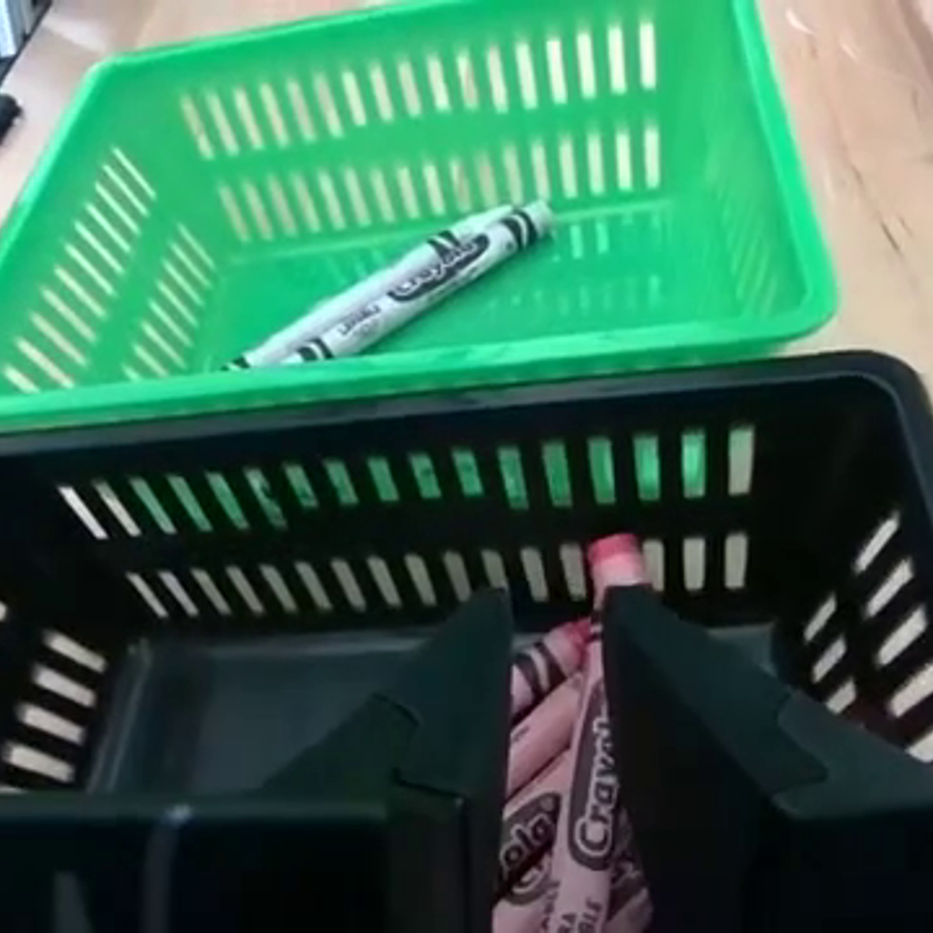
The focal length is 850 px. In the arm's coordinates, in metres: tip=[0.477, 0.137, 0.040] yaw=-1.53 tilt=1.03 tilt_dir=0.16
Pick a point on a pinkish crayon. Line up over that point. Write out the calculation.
Pinkish crayon: pixel (566, 708)
Spot straight below the gripper: (591, 706)
Gap right in the picture ≈ -0.004 m
Gap up in the picture ≈ 0.000 m
Picture right, in the arm's axes = (cos(yaw), sin(yaw)) = (cos(-1.53), sin(-1.53)) = (0.041, -0.999)
Picture up, in the arm's axes = (-sin(yaw), cos(yaw)) = (0.999, 0.041)
Move = gap right × picture right + gap up × picture up = -0.004 × (0.041, -0.999) + 0.000 × (0.999, 0.041) = (0.000, 0.004) m
Goal = tip + move = (0.477, 0.137) + (0.000, 0.004) = (0.477, 0.141) m
Length of the move = √(0.000² + 0.004²) = 0.004 m
Lined up already (within 0.02 m)? 0.004 < 0.02, so yes
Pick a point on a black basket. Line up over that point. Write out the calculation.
Black basket: pixel (1, 561)
Spot straight below the gripper: (591, 706)
Gap right in the picture ≈ -0.096 m
Gap up in the picture ≈ 0.023 m
Picture right, in the arm's axes = (cos(yaw), sin(yaw)) = (cos(-1.53), sin(-1.53)) = (0.041, -0.999)
Picture up, in the arm's axes = (-sin(yaw), cos(yaw)) = (0.999, 0.041)
Move = gap right × picture right + gap up × picture up = -0.096 × (0.041, -0.999) + 0.023 × (0.999, 0.041) = (0.019, 0.097) m
Goal = tip + move = (0.477, 0.137) + (0.019, 0.097) = (0.496, 0.234) m
Length of the move = √(0.019² + 0.097²) = 0.099 m
Lined up already (within 0.02 m)? 0.099 ≥ 0.02, so no
